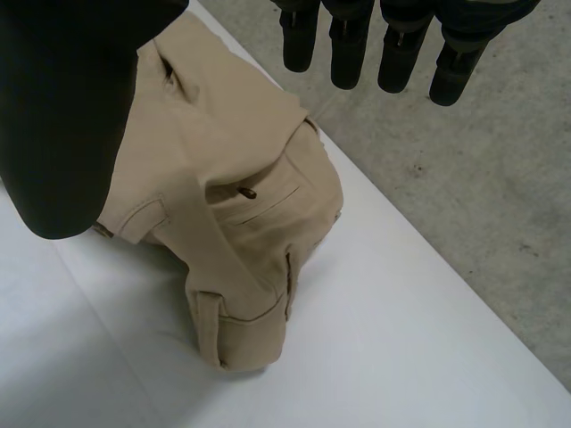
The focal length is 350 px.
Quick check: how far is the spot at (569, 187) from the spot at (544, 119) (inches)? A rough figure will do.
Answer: approx. 4 in
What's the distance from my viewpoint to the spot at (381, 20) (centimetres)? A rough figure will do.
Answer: approx. 60 cm
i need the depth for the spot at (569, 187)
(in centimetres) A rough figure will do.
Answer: approx. 51 cm
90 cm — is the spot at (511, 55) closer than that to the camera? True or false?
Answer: true
